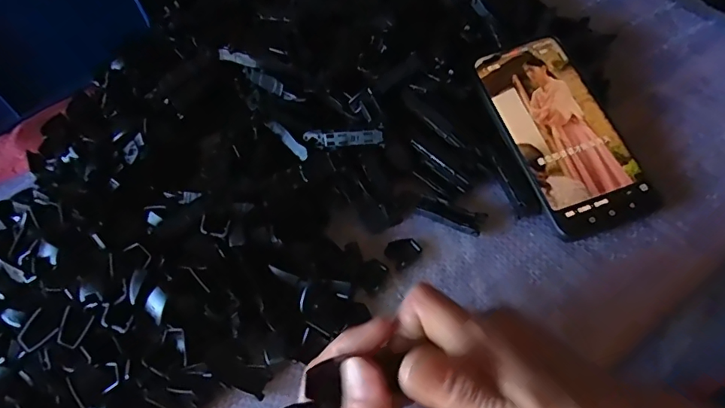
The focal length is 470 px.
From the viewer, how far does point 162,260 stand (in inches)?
11.91

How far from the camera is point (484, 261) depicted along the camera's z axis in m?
0.33

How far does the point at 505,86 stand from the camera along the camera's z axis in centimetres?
37.1

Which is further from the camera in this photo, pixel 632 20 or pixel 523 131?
pixel 632 20

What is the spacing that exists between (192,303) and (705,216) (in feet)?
1.15

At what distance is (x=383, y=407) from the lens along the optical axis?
19.4 centimetres

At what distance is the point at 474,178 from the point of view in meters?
0.35

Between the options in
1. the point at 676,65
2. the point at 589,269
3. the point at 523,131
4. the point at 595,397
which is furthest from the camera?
the point at 676,65

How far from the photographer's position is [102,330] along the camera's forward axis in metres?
0.29

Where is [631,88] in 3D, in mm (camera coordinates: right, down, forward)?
(222, -95, 392)

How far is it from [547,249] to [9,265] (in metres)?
0.36

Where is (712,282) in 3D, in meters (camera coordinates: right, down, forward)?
(0.229, 0.051, 0.310)

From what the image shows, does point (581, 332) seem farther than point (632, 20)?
No

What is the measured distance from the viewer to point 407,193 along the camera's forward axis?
1.175 ft

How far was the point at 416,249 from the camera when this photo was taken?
1.108 ft

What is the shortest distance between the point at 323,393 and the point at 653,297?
0.749ft

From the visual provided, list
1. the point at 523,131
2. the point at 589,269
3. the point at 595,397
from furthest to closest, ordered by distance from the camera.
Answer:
the point at 523,131, the point at 589,269, the point at 595,397

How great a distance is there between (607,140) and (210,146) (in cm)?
29.8

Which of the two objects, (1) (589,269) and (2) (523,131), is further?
(2) (523,131)

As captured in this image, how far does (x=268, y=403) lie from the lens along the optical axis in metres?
0.29

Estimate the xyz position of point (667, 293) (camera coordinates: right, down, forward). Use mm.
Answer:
(197, 58, 307)

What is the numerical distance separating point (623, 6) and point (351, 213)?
347mm

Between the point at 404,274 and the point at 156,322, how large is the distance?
0.534ft
